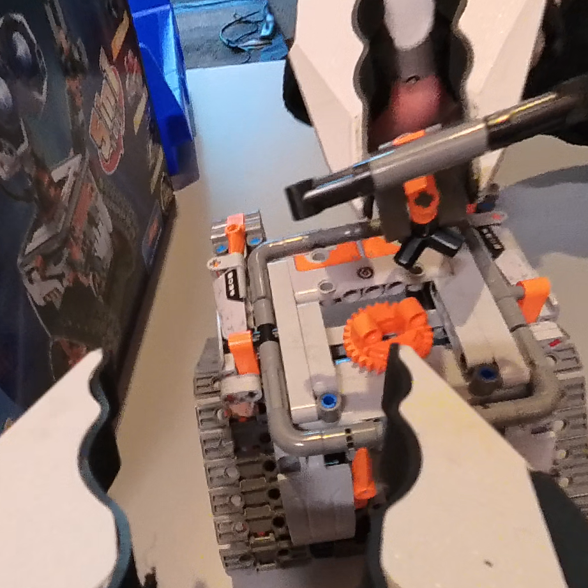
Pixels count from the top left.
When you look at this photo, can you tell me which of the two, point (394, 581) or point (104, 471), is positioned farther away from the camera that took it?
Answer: point (104, 471)
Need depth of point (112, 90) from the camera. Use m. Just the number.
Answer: 0.307
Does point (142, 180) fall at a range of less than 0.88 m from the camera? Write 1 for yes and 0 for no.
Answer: 1
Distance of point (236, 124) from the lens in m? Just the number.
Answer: 0.501
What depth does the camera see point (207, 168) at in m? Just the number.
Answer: 0.460
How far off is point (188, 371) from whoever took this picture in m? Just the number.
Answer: 0.312
